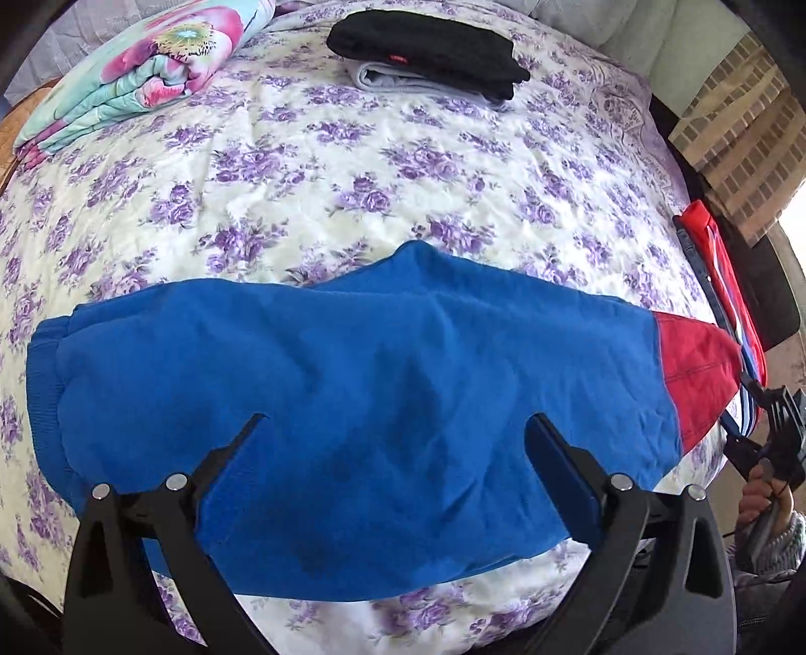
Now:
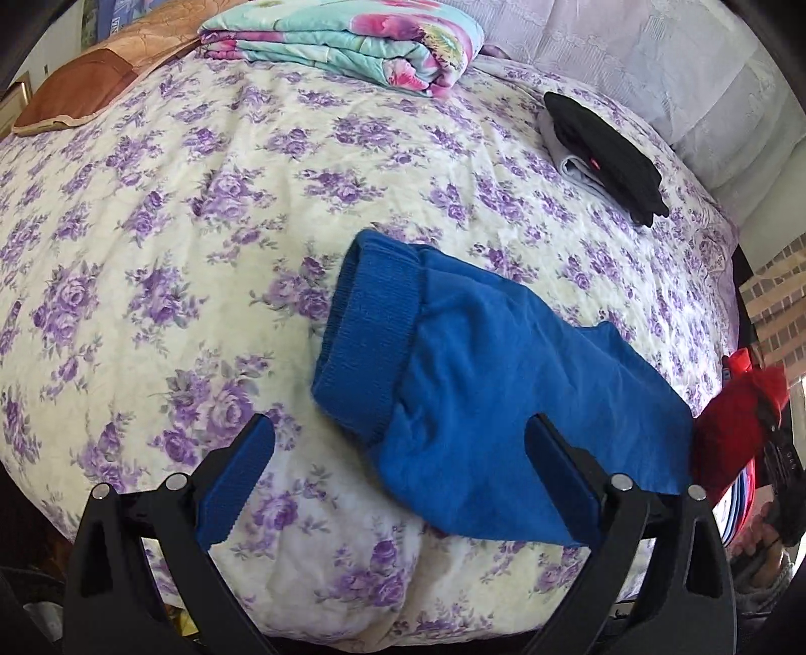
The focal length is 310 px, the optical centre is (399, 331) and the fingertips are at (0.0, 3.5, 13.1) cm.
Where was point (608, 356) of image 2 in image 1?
[407, 295]
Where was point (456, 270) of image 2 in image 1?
[89, 322]
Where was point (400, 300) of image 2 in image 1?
[35, 389]
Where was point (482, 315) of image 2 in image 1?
[102, 362]
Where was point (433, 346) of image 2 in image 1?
[71, 418]
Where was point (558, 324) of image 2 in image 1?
[261, 302]
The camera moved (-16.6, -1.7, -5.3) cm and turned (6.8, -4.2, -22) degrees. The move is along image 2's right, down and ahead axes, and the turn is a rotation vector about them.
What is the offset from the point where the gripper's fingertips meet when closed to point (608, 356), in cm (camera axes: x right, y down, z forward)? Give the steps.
Match in image 1: (407, 295)
Lens distortion: too large to triangulate
Estimated depth ≈ 22.8 cm
Right of the camera ≈ 18.4 cm
Down from the camera ≈ 2.2 cm
Offset = (right, down, depth) - fingertips = (18.4, 2.2, 22.8) - (0.0, 3.5, 13.1) = (18.4, -1.3, 9.7) cm
Would closing now pinch that exact spot? no
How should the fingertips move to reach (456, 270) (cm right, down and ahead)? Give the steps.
Match in image 1: (89, 322)
Lens distortion: too large to triangulate
Estimated depth ≈ 16.0 cm
Right of the camera = (x - centre x) · depth / focal length = (456 - 399) · 16.0 / 310 = 2.9 cm
Down from the camera = (y - centre y) · depth / focal length = (270 - 331) · 16.0 / 310 = -3.1 cm
Offset = (right, down, depth) - fingertips = (2.9, -3.1, 16.0) - (0.0, 3.5, 13.1) = (2.9, -6.6, 2.9) cm
Would closing now pinch that exact spot? no
